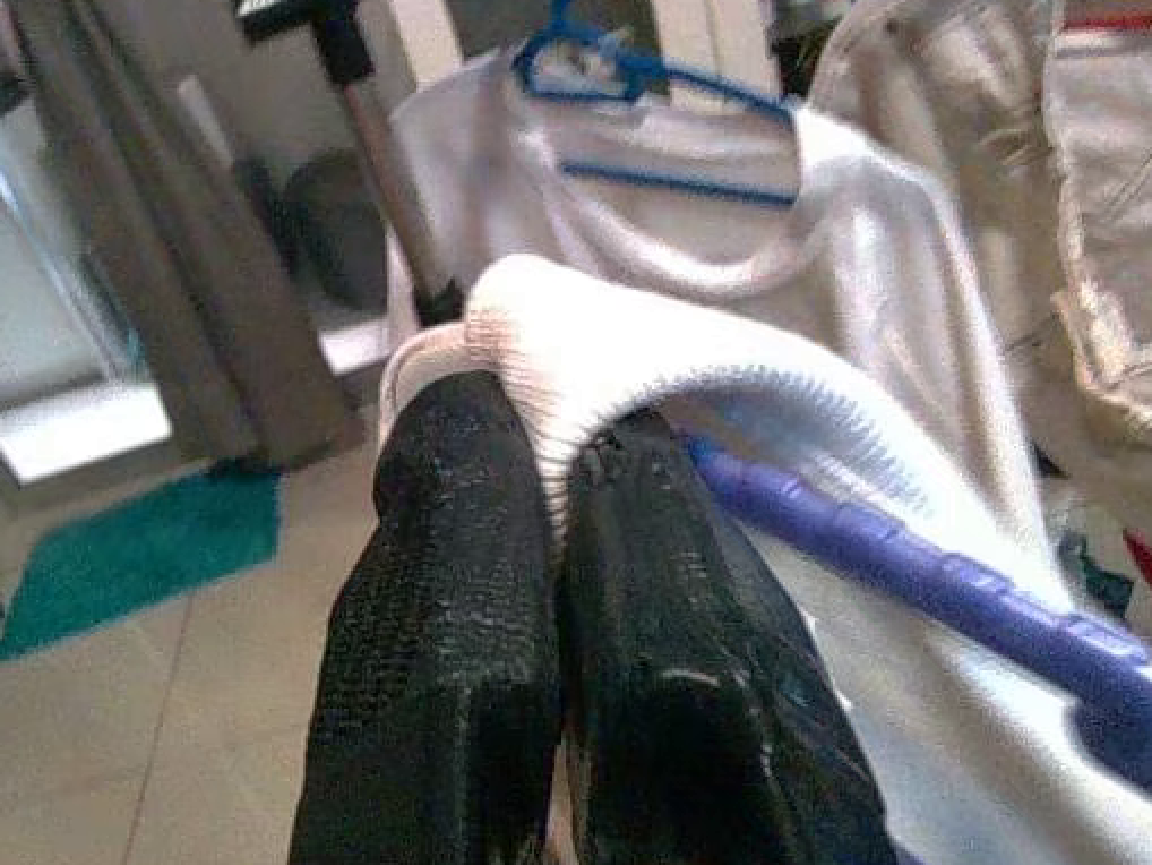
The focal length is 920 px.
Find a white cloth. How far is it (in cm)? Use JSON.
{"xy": [863, 268], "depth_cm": 42.2}
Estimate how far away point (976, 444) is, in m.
0.42
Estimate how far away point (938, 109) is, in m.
0.58
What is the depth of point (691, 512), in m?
0.07
